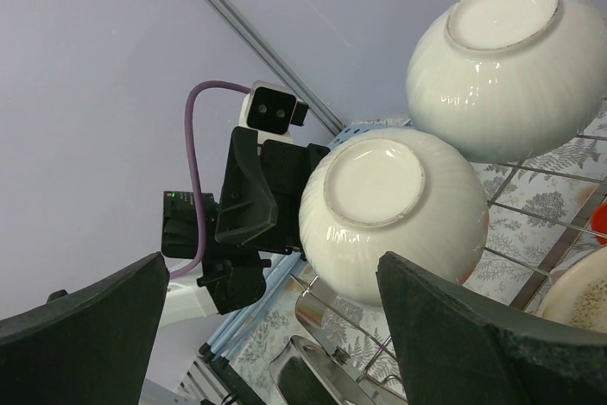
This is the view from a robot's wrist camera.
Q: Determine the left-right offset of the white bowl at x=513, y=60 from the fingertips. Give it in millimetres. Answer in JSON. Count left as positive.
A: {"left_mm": -128}
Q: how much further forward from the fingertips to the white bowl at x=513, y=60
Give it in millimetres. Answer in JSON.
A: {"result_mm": 106}
